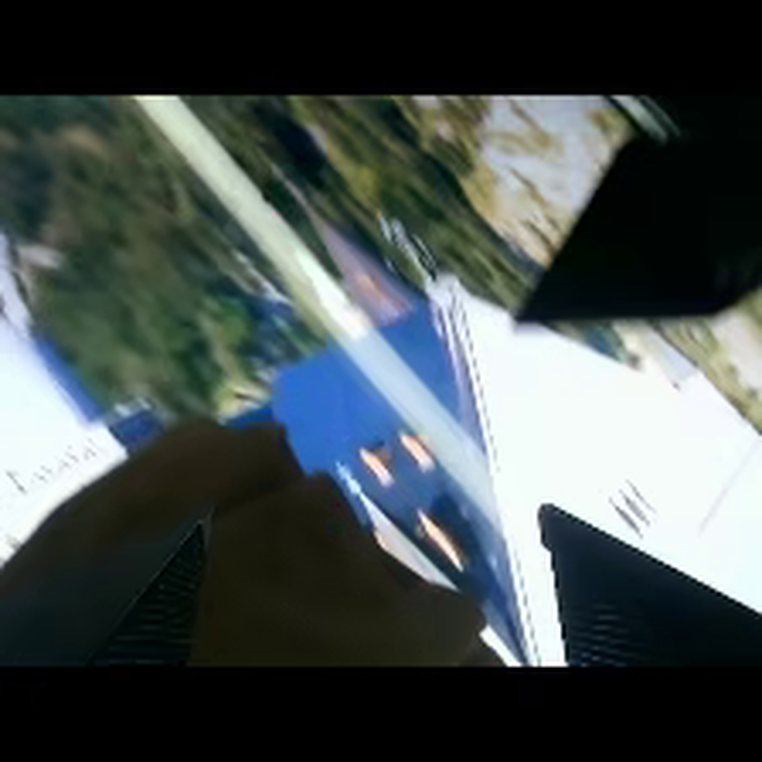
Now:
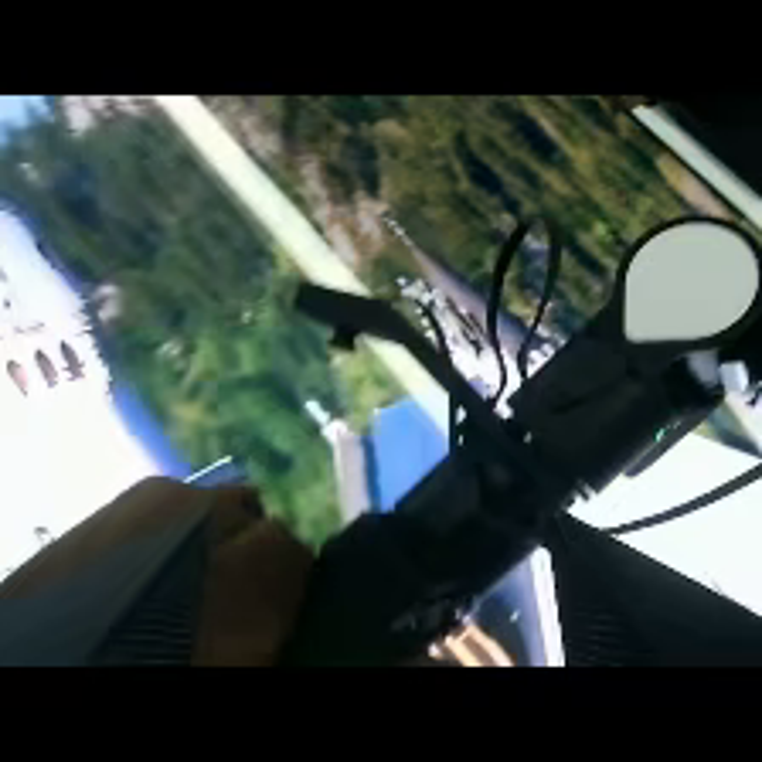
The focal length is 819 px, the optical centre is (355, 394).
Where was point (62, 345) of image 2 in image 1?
out of view
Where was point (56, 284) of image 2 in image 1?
out of view
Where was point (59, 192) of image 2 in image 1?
out of view
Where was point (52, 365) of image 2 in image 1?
out of view
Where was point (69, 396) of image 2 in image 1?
out of view
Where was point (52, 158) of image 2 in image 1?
out of view
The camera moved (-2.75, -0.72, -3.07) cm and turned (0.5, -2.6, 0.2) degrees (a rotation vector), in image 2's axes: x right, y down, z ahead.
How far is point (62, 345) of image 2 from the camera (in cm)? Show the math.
Same point in image 1: out of view, so can't triangulate
Estimated depth ~ 43.8 cm
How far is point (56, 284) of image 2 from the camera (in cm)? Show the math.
Same point in image 1: out of view, so can't triangulate
Estimated depth ~ 45.8 cm
